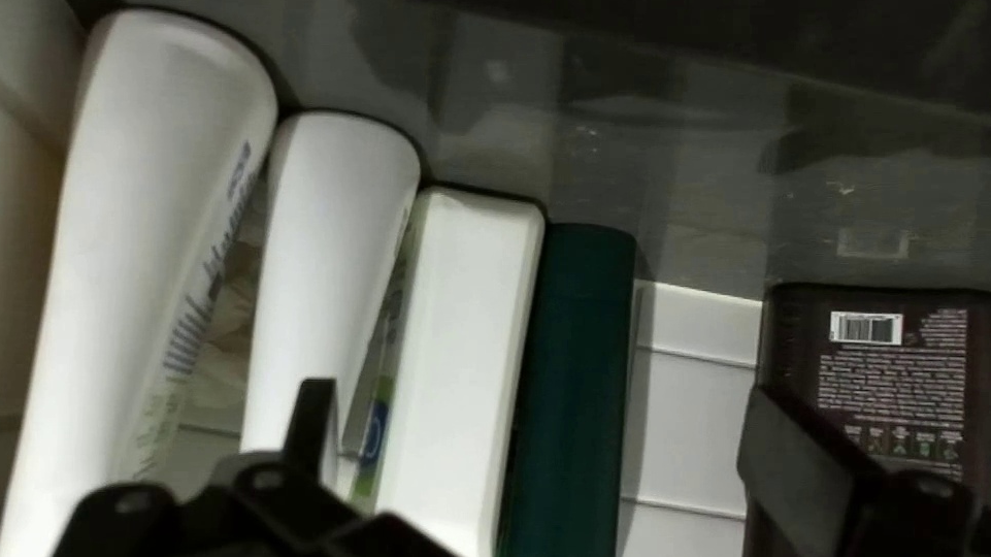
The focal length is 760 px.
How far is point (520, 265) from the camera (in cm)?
26.8
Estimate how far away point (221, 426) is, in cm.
33.9
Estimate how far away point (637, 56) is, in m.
0.165
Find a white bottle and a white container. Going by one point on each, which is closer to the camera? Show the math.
White bottle: pixel (176, 97), depth: about 17.7 cm
White container: pixel (479, 236), depth: about 26.5 cm
Comparison: 17.7 < 26.5
Closer to the camera: white bottle
